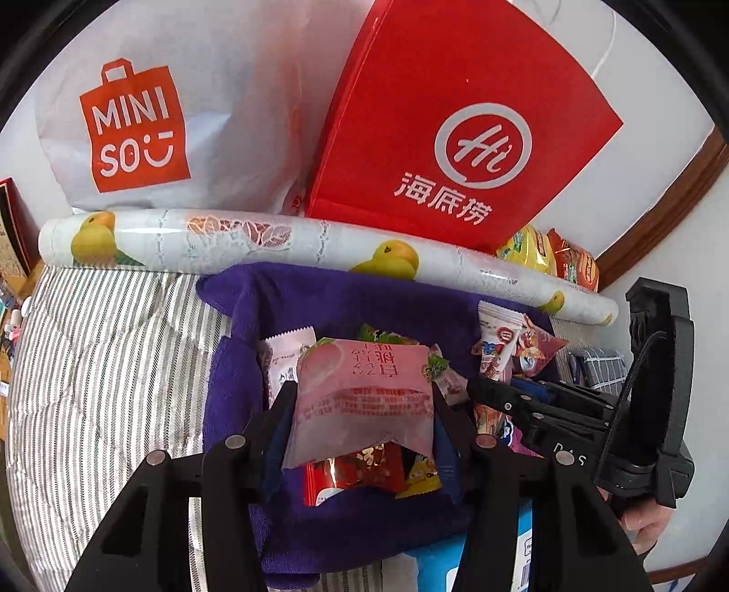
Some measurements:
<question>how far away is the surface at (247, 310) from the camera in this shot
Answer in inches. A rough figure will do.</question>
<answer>7in</answer>
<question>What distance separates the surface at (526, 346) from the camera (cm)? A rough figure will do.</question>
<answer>23cm</answer>
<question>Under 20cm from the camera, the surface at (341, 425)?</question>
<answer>Yep</answer>
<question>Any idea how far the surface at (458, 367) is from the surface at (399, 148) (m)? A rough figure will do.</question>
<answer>0.20m</answer>
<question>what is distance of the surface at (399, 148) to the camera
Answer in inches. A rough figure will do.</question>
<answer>7in</answer>
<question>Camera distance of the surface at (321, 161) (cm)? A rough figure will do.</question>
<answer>19cm</answer>
